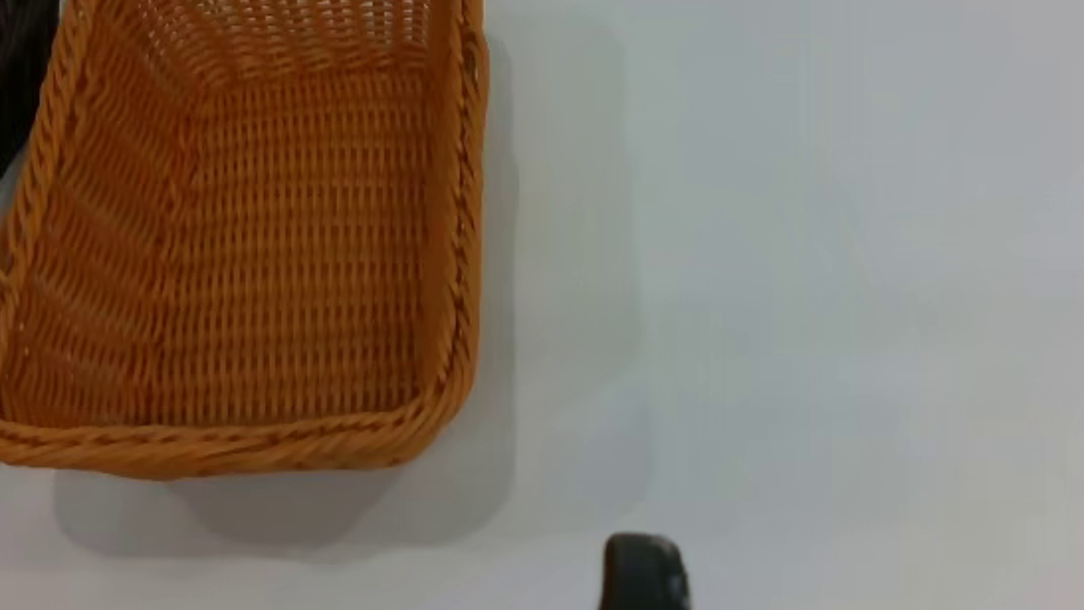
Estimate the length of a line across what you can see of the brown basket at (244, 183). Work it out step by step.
Physical size ≈ 20.3 cm
Edge pixels: (27, 158), (482, 205)
Size in the image = √((482 − 27)² + (205 − 158)²) = 457 px
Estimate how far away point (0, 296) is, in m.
0.487
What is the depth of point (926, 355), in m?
0.527
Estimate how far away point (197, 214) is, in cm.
59.9
